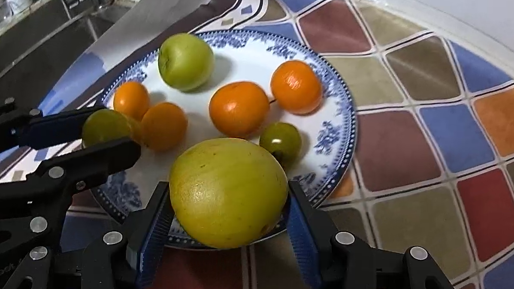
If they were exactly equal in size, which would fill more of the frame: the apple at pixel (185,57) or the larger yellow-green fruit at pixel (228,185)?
the larger yellow-green fruit
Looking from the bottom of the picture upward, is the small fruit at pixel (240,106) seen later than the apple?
no
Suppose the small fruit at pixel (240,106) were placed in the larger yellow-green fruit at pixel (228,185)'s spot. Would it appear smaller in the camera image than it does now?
no
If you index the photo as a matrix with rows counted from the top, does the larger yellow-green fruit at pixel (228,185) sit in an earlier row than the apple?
no
